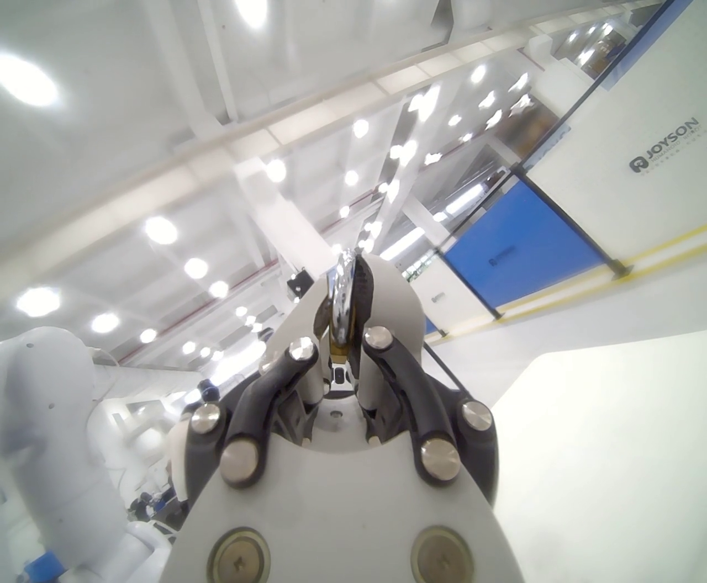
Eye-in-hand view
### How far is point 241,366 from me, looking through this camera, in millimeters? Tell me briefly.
Measured from the camera, point 241,366 is 7165 millimeters away.

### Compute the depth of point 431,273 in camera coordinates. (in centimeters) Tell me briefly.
Seen from the camera, point 431,273 lies at a depth of 345.8 centimeters.

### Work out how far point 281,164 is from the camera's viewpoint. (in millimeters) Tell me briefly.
Point 281,164 appears at a camera distance of 4152 millimeters.

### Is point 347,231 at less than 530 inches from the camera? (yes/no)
Yes.

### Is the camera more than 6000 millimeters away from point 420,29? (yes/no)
No.

